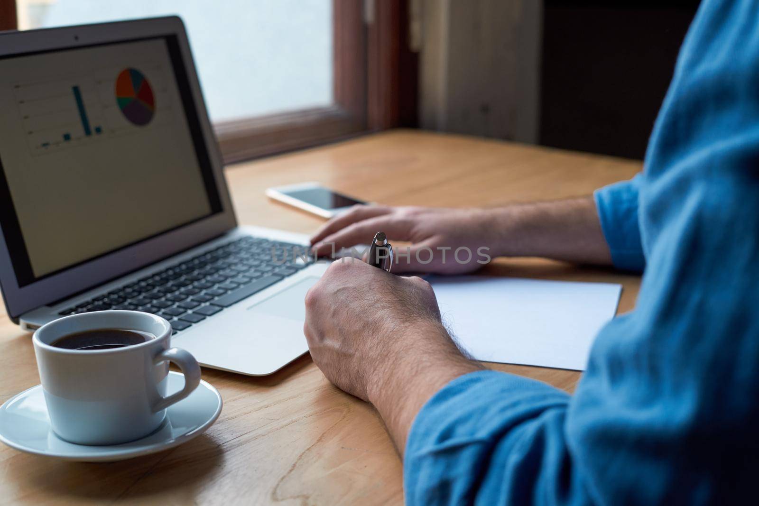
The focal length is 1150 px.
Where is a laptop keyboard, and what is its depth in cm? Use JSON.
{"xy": [204, 282], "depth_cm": 101.3}
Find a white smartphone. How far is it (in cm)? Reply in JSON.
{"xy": [313, 198], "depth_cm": 131.0}
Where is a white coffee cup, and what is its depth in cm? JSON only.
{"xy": [110, 378], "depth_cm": 75.7}
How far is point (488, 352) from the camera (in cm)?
91.0
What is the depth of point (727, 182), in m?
0.664
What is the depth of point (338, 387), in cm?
86.9
